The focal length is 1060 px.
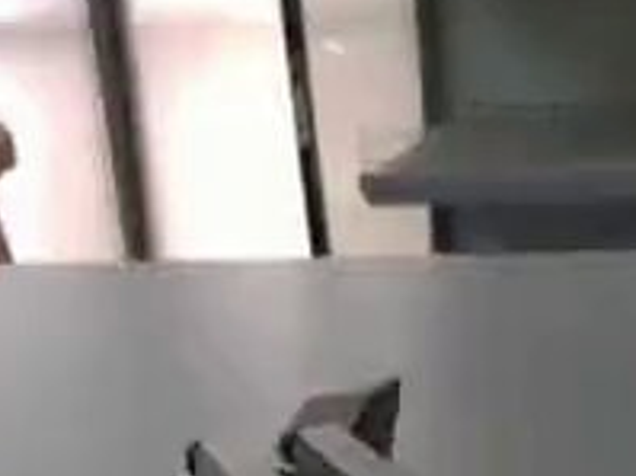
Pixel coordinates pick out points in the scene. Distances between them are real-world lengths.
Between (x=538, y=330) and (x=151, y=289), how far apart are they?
26.9 centimetres

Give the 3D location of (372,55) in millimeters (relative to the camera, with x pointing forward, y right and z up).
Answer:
(1843, 97, 313)

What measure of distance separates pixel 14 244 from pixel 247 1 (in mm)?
725

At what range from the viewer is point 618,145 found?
1.243 m

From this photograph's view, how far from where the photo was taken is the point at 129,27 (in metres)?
2.058

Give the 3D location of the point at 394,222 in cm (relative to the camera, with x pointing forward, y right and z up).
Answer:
(185.2, 13.7, 2.8)

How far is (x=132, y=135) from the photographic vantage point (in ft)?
6.916

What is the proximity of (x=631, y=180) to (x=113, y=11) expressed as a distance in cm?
120.6

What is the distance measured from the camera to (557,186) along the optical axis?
3.848 ft

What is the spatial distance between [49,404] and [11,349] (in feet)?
0.324

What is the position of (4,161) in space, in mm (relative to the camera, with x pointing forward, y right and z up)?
(1876, -483, 128)

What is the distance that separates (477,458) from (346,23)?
4.975ft

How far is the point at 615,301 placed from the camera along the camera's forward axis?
549mm

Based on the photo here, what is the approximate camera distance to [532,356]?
19.60 inches

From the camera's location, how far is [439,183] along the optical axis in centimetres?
122.8

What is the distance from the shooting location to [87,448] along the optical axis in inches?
18.79

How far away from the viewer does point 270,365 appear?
1.773ft
